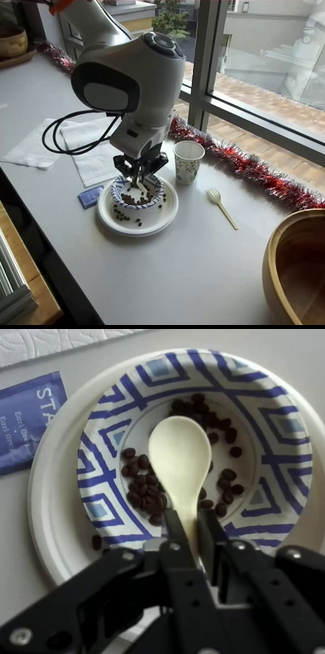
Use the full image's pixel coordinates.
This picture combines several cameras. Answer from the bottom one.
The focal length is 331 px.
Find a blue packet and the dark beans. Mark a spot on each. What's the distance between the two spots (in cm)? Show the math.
Blue packet: at (19, 424), depth: about 25.1 cm
Dark beans: at (146, 491), depth: about 24.8 cm
Offset across the image: about 10.9 cm
Depth offset = 25.1 - 24.8 = 0.3 cm
Straight-line distance = sqrt(offset across the image^2 + depth offset^2) = sqrt(10.9^2 + 0.3^2) = 10.9 cm
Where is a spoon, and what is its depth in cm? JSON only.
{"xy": [179, 449], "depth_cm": 18.8}
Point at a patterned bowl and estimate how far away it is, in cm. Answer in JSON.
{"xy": [286, 433], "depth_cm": 20.6}
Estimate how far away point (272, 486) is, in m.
0.22
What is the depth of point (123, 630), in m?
0.12
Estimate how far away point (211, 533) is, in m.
0.14
